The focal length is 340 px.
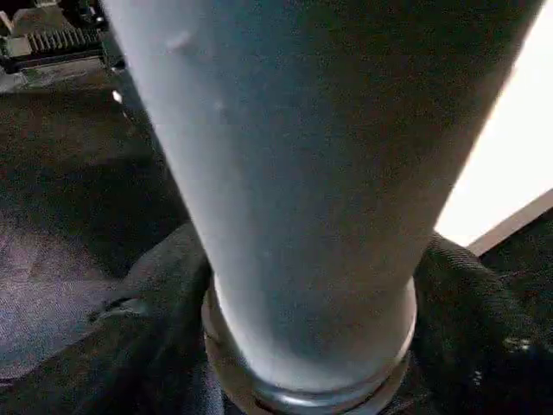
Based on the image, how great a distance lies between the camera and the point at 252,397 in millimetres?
83

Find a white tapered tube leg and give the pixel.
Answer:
[295, 189]
